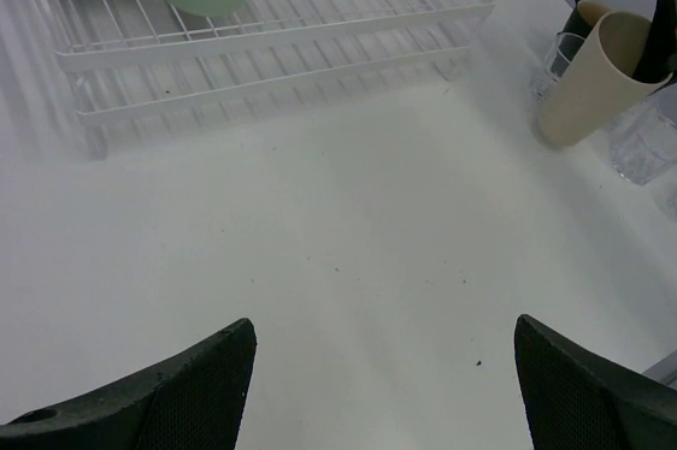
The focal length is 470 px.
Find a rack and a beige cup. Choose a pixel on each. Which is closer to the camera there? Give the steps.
Rack: pixel (136, 58), depth ≈ 32.6 cm
Beige cup: pixel (598, 88), depth ≈ 46.5 cm
Compare the depths: 32.6 < 46.5
Closer to the camera: rack
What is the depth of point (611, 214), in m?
0.55
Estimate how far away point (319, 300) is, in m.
0.40
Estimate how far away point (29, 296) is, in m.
0.33
